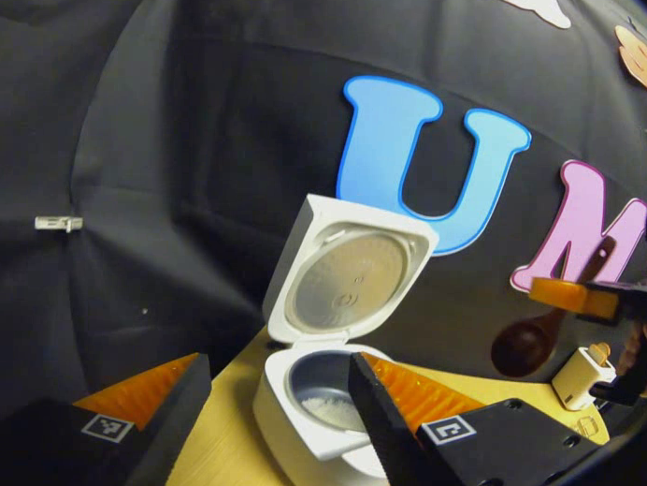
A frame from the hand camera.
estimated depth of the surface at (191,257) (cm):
59.6
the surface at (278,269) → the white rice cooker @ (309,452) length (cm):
25.8
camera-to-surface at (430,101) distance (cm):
42.5
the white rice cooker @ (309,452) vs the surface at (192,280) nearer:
white rice cooker @ (309,452)
